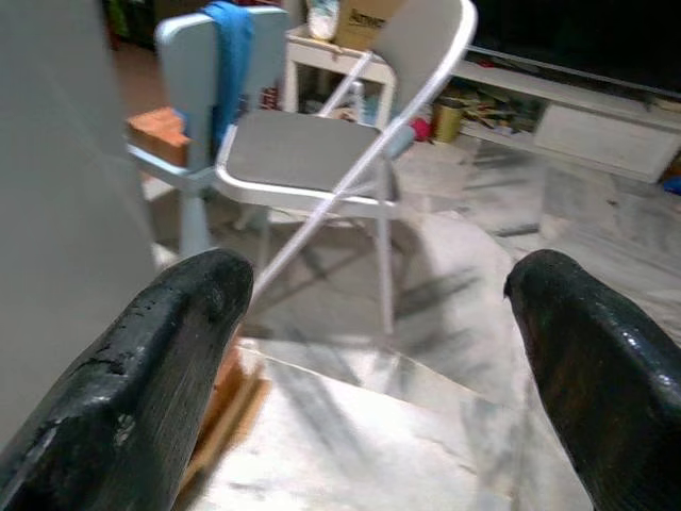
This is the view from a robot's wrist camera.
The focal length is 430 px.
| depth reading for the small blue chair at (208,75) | 35 inches |
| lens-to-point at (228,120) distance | 38 inches |
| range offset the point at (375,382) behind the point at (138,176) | 16 inches |
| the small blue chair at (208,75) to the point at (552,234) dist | 49 inches |
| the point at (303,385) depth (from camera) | 37 inches |
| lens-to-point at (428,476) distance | 33 inches |
